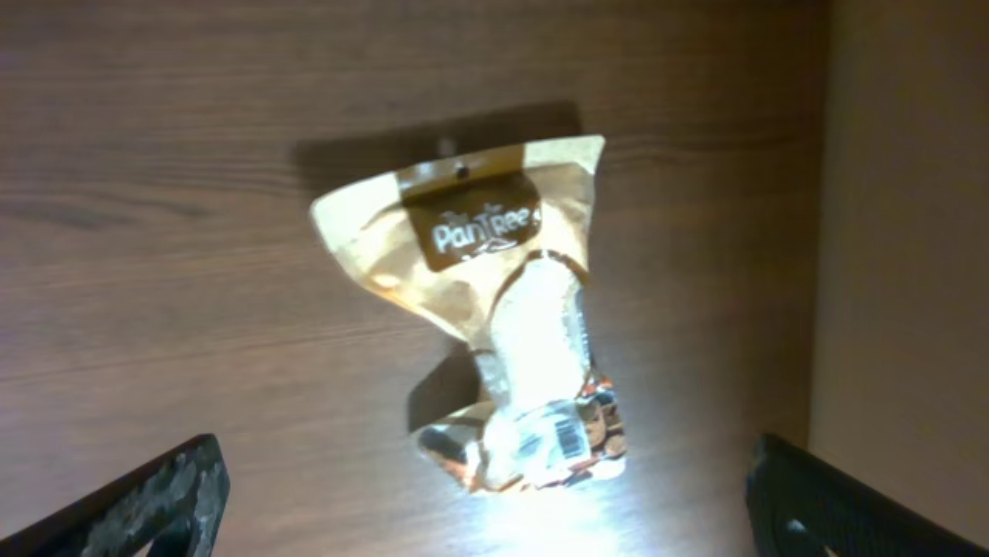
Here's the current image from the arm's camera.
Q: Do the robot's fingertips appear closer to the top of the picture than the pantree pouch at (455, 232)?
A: no
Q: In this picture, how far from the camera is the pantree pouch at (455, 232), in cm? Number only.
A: 25.5
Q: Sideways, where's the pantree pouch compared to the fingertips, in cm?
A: left: 1.9
